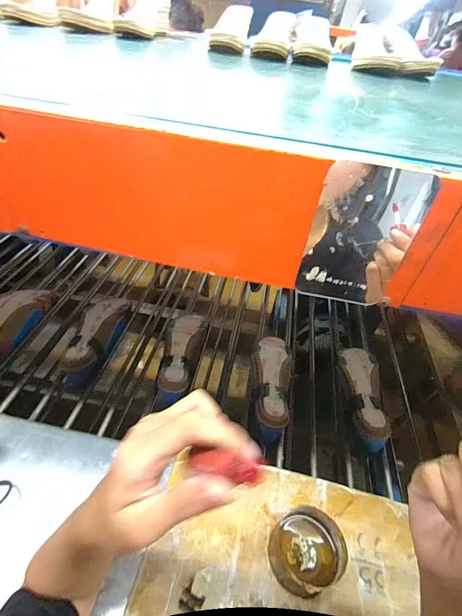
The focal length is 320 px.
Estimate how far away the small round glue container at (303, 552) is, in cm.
40.2
